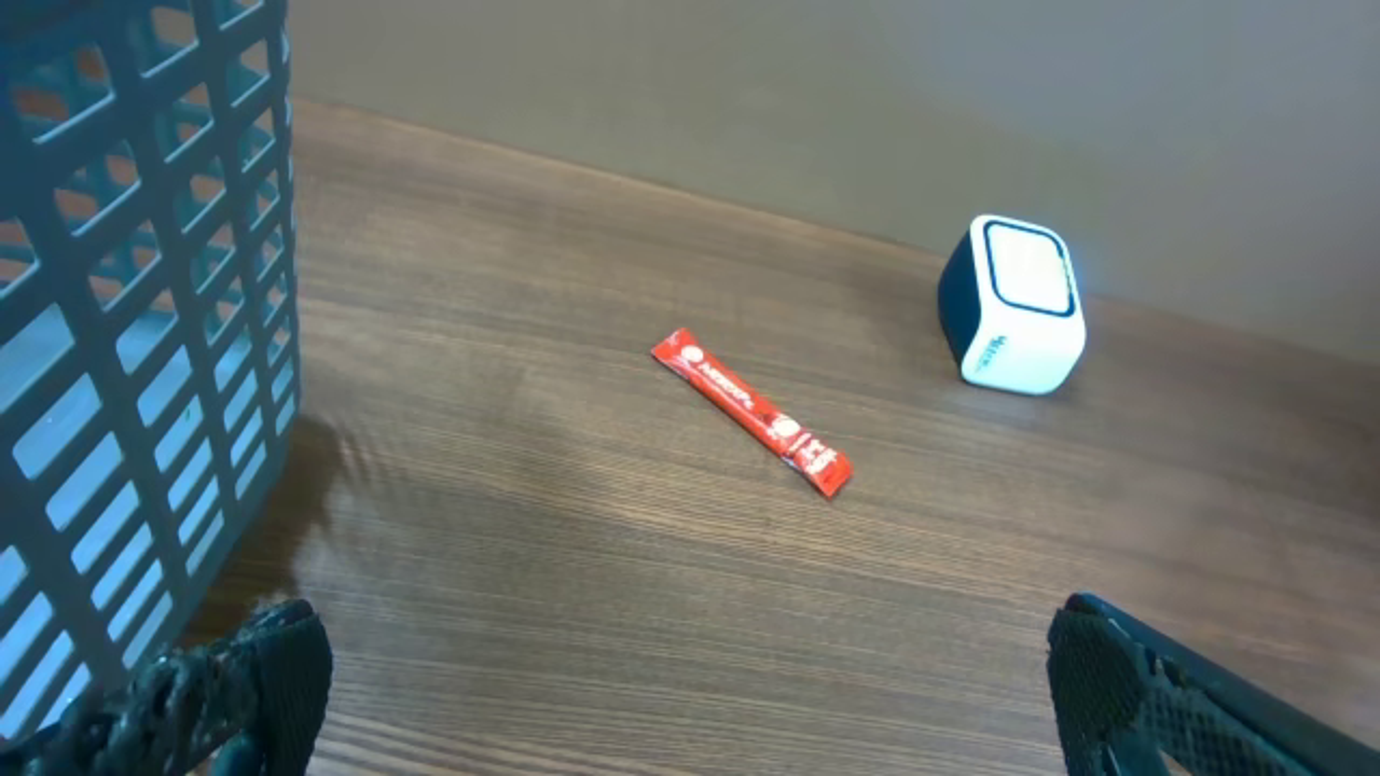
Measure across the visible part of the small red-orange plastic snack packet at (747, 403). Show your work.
True size ~ 15.3 cm
Opposite edges: (667, 338), (844, 483)
Apparent size = sqrt((844 - 667)**2 + (483 - 338)**2) = 229 px
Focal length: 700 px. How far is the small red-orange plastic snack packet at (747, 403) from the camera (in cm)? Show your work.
Distance from the camera = focal length * true size / apparent size = 700 * 15.3 / 229 = 46.8 cm
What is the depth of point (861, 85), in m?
0.584
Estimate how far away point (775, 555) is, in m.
0.391
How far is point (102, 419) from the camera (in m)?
0.181
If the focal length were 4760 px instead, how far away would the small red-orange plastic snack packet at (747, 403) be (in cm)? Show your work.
Distance from the camera = focal length * true size / apparent size = 4760 * 15.3 / 229 = 318.0 cm
